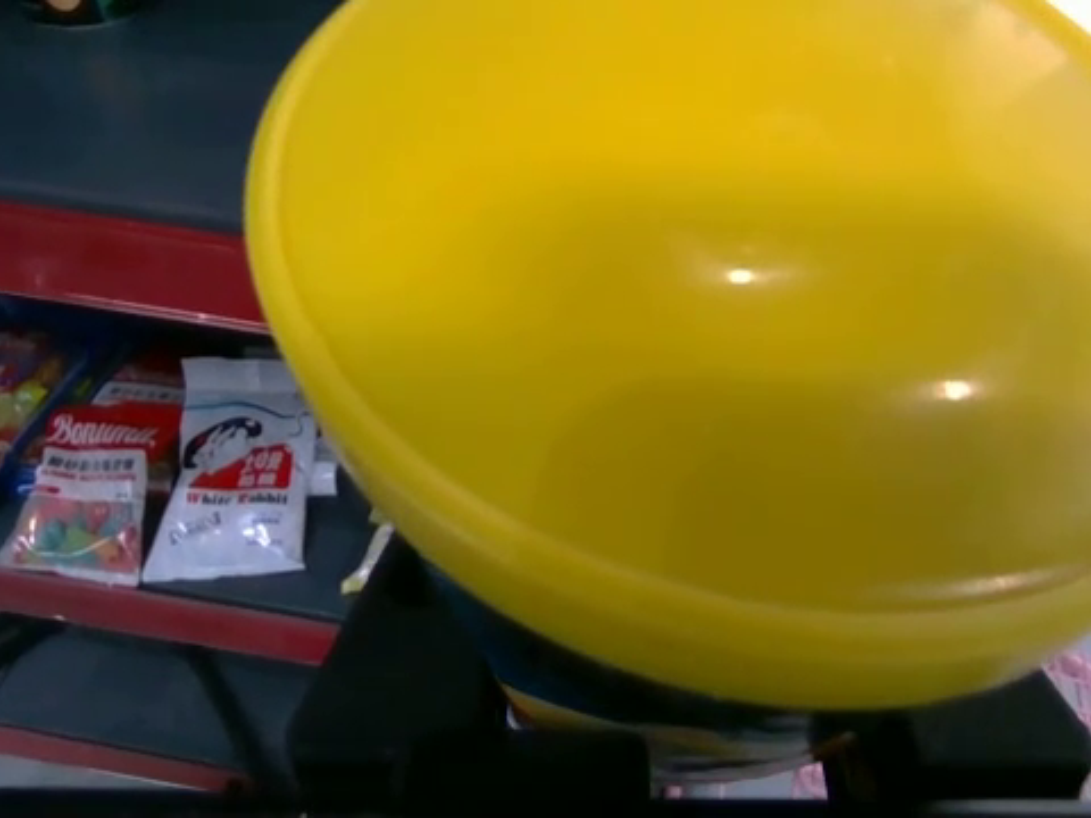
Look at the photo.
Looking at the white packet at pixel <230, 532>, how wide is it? 11.4 cm
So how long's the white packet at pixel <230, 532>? 20.9 cm
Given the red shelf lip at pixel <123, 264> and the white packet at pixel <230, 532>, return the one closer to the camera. the red shelf lip
